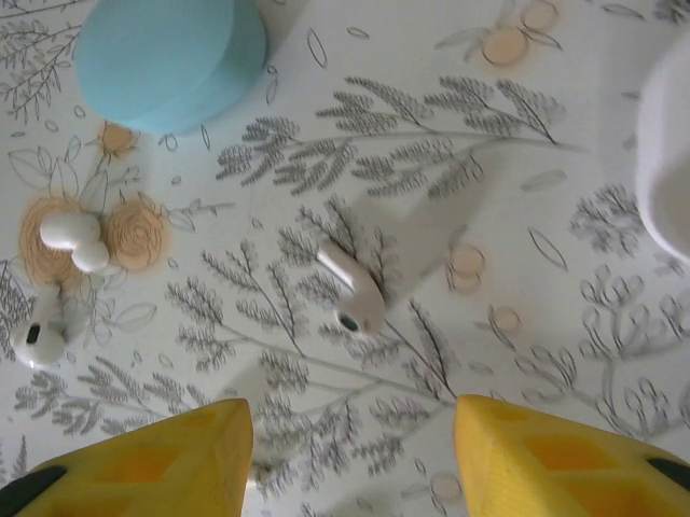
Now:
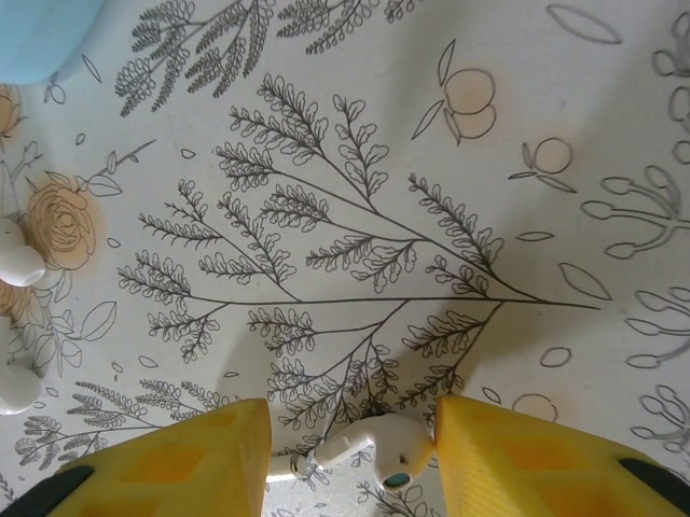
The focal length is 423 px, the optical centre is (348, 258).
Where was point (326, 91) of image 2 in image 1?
[372, 222]
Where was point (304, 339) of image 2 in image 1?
[297, 384]
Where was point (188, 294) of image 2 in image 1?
[218, 321]
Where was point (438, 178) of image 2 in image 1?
[429, 307]
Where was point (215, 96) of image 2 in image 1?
[292, 193]
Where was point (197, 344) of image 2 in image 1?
[212, 360]
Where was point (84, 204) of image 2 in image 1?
[160, 226]
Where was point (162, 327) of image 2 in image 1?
[187, 338]
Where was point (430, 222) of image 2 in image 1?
[414, 334]
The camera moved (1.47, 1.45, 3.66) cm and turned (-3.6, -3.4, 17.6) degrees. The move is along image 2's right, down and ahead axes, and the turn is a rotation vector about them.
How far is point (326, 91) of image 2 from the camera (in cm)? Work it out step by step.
Same point in image 1: (372, 222)
Lens distortion: small
Without the rotation = (372, 222) rotated by (3.6, 3.4, -17.6) degrees = (381, 186)
Disparity in y = 186 - 91 = 95 px
Pixels from centre = 186 - 258 = -72 px
Depth = (focal length * move down - pixels from centre * move ahead) / disparity = (423 * 1.45 - (-72) * 3.66) / 95 = (613.35 - (-263.52)) / 95 = 876.87 / 95 = 9.2 cm
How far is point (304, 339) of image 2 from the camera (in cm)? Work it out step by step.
Same point in image 1: (297, 384)
Lens distortion: small
Without the rotation = (297, 384) rotated by (3.6, 3.4, -17.6) degrees = (358, 361)
Disparity in x = 358 - 304 = 54 px
Pixels from centre = 358 - 348 = 10 px
Depth = (focal length * move right - pixels from centre * move ahead) / disparity = (423 * 1.47 - 10 * 3.66) / 54 = (621.81 - 36.6) / 54 = 585.21 / 54 = 10.8 cm
